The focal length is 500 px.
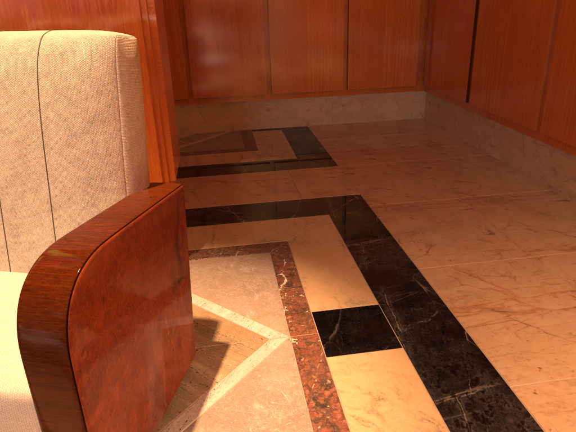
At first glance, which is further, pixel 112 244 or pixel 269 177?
pixel 269 177

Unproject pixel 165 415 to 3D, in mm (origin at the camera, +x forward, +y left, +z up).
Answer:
(1326, 327, -585)

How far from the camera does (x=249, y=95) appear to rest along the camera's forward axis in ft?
13.2

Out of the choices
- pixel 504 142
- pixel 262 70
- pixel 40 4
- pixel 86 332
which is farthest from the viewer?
pixel 262 70

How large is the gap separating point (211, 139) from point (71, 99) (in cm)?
273

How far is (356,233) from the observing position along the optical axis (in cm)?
230

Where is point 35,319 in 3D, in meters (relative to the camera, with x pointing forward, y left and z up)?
(0.87, 0.44, -0.22)

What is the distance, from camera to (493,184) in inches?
111

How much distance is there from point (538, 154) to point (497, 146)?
42 cm

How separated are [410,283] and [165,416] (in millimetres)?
1009

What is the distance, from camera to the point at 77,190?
123cm

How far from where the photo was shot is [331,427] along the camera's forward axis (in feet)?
4.18

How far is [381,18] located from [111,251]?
3.49m

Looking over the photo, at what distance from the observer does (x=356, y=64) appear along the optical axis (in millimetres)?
4044

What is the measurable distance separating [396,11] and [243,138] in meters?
1.57

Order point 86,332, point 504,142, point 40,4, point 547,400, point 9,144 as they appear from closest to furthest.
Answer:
point 86,332 → point 9,144 → point 547,400 → point 40,4 → point 504,142

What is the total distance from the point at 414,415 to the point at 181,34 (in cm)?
328

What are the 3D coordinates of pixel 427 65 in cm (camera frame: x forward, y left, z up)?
(407, -114, 107)

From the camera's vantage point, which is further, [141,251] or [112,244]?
[141,251]

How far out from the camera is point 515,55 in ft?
9.43

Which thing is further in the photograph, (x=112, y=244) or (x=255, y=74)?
(x=255, y=74)

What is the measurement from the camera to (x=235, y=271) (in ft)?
6.61

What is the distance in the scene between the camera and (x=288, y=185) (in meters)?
2.91
